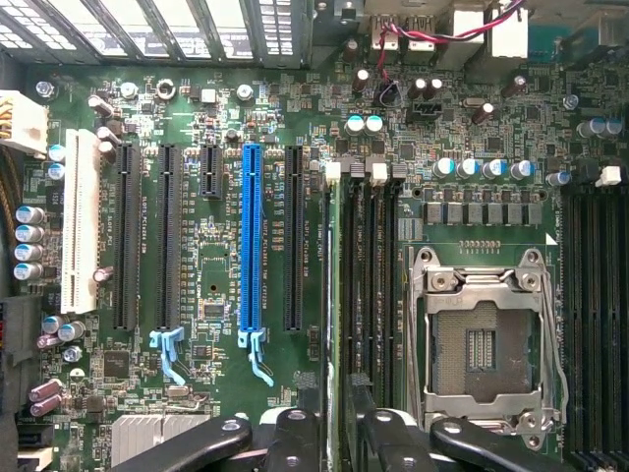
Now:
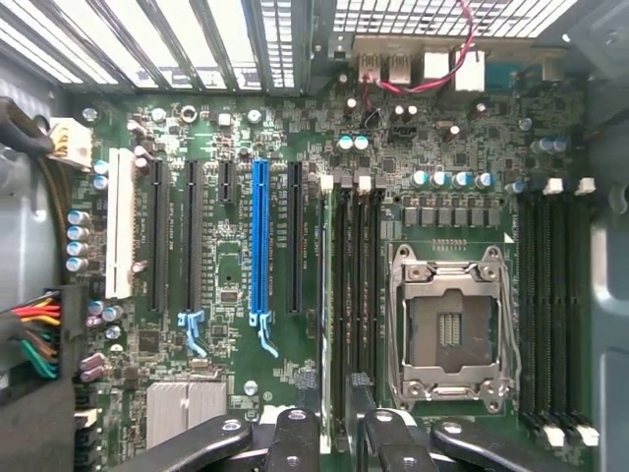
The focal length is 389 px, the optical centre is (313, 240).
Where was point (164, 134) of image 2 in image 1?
[136, 113]
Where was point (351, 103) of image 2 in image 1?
[362, 75]
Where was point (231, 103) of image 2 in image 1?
[217, 76]
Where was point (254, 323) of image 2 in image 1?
[243, 343]
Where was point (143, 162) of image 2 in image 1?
[109, 147]
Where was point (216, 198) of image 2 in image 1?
[198, 190]
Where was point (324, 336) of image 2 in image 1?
[330, 360]
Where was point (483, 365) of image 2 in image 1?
[521, 393]
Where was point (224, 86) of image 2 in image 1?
[208, 54]
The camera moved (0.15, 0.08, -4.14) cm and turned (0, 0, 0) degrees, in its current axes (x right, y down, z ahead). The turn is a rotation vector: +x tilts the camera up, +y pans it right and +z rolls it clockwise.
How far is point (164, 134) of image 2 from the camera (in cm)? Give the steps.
Match in image 1: (136, 113)
Lens distortion: small
With the camera's turn undone = (136, 113) rotated by (0, 0, 0) degrees = (136, 113)
Disparity in x = 136 - 164 = -28 px
Pixels from centre = 136 - 313 = -177 px
Depth = (focal length * move right - pixels from centre * move ahead) / disparity = (389 * 0.15 - (-177) * (-4.14)) / (-28) = (58.35 - 732.78) / (-28) = -674.43 / (-28) = 24.1 cm
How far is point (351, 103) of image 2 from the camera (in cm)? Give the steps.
Match in image 1: (362, 75)
Lens distortion: small
With the camera's turn undone = (362, 75) rotated by (0, 0, 0) degrees = (362, 75)
Disparity in y = 75 - 103 = -28 px
Pixels from centre = 75 - 240 = -165 px
Depth = (focal length * move down - pixels from centre * move ahead) / disparity = (389 * 0.08 - (-165) * (-4.14)) / (-28) = (31.12 - 683.1) / (-28) = -651.98 / (-28) = 23.3 cm
